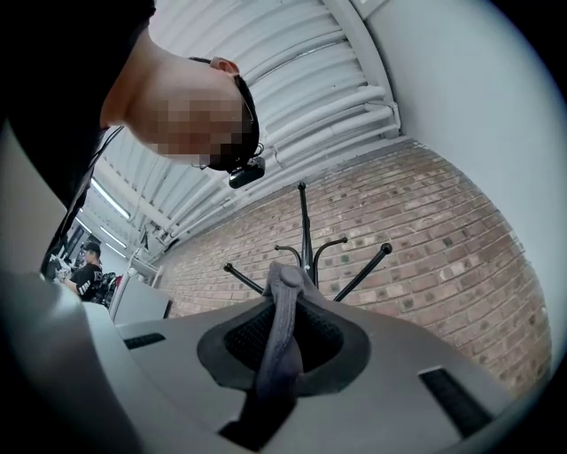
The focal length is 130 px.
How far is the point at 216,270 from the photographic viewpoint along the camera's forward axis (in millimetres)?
1027

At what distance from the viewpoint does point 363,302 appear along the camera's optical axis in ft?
1.36

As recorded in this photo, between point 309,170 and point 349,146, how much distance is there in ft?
1.38

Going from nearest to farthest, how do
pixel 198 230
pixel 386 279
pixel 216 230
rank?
pixel 386 279
pixel 216 230
pixel 198 230

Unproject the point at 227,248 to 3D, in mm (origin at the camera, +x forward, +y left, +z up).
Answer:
(1145, 526, -188)

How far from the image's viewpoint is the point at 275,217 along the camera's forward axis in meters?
1.04

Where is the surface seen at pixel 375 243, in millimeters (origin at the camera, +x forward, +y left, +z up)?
(524, -397, -68)

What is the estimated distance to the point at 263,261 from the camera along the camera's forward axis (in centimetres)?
81.8

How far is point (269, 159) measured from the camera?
3.563 feet

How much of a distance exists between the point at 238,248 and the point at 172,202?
211.5cm

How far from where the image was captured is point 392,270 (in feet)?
1.38

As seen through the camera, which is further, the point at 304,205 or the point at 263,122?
the point at 263,122

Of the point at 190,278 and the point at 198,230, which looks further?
the point at 198,230

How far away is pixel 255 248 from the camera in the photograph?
36.72 inches

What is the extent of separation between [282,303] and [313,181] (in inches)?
44.33

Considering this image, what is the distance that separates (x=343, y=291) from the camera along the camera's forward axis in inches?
9.06

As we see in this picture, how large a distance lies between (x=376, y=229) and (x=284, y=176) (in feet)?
3.03
